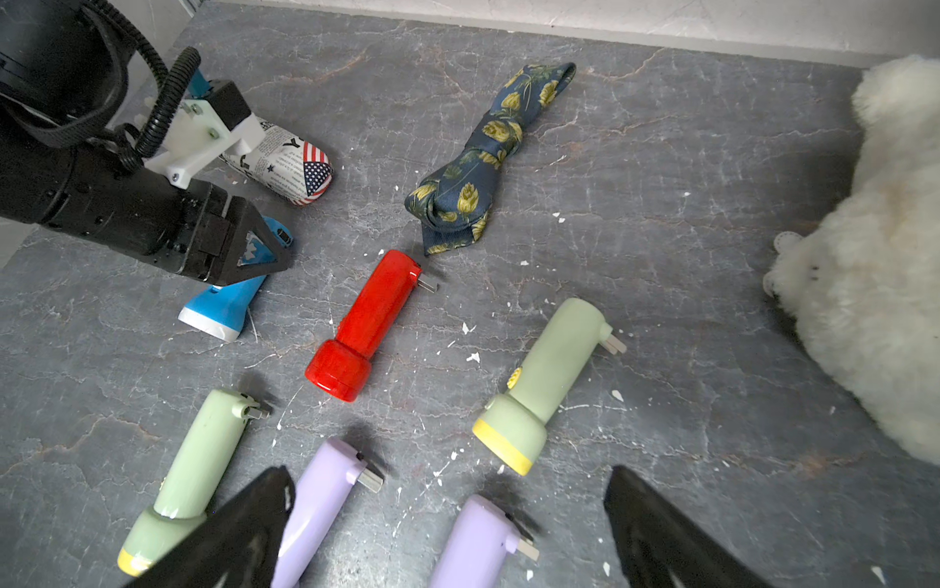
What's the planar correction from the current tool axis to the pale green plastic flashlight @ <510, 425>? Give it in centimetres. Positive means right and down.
(3.6, 7.8)

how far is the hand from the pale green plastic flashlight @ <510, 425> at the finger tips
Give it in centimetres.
12.7

